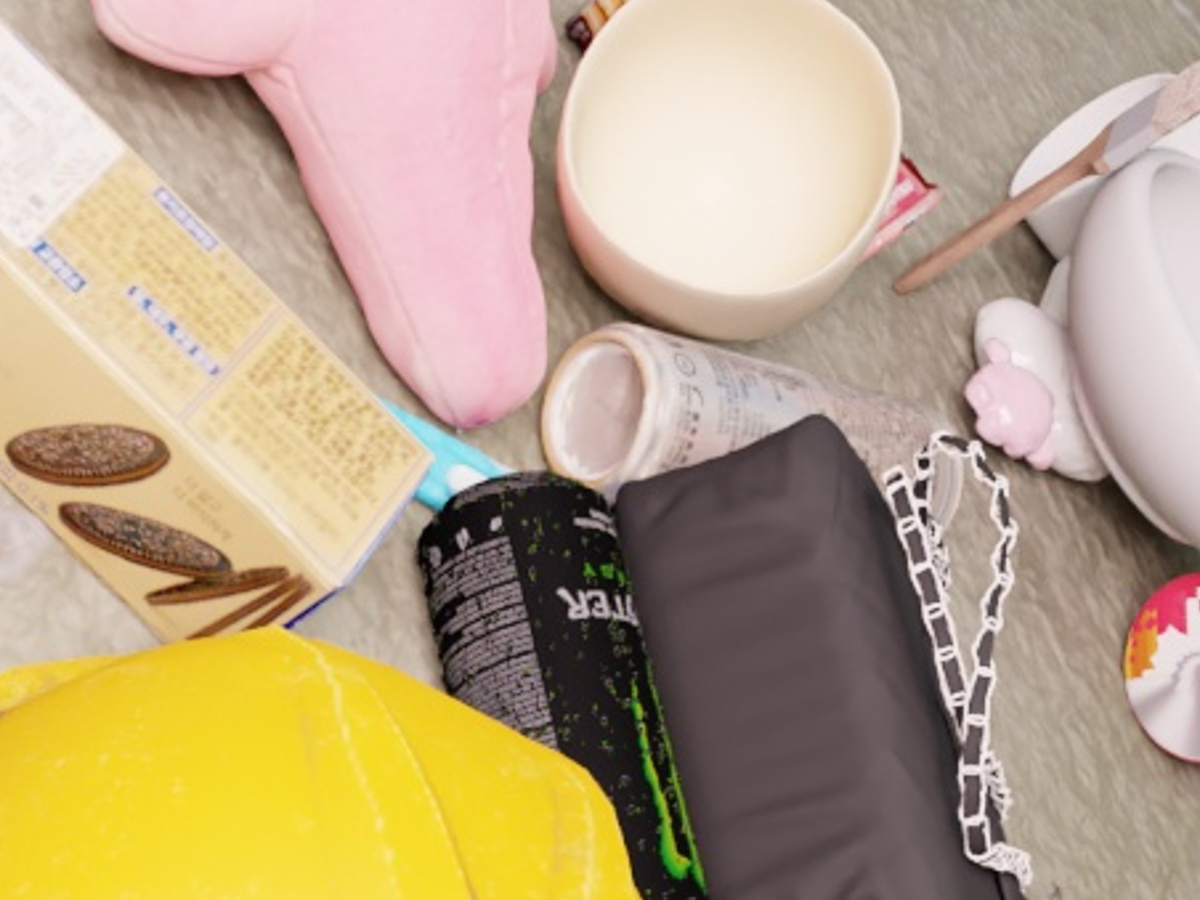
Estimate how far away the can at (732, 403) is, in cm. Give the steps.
Opposite edges: (556, 361), (913, 456)
Actual span ≈ 11.2 cm
Span in the image = √((913 − 556)² + (456 − 361)²) = 369 px
Focal length ≈ 2440 px
Depth = focal length × actual span ÷ span in the image = 2440 × 11.2 ÷ 369 = 74.1 cm
